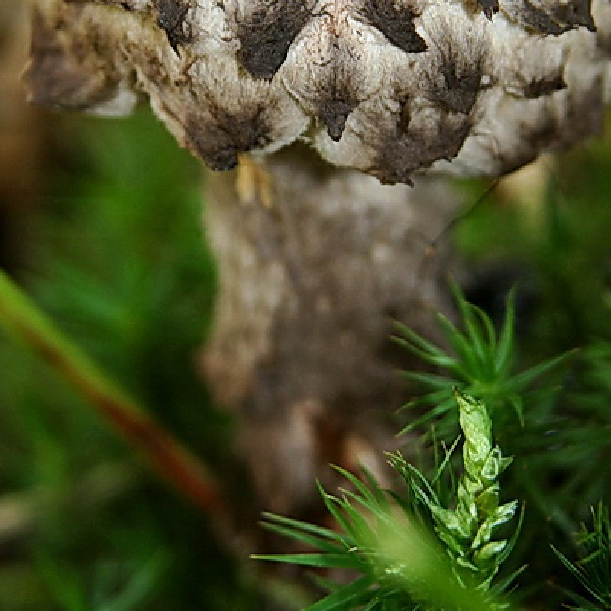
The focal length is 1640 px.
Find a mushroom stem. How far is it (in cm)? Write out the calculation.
Location: (316, 312)
Edges: (289, 510), (338, 168)
Span in the image = √((338 - 289)² + (510 - 168)²) = 345 px
Physical span ≈ 3.8 cm
Distance = focal length · physical span / span in the image = 1640 · 3.8 / 345 = 18.1 cm
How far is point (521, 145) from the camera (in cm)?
15.7
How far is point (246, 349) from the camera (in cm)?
18.2
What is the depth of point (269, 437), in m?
0.183
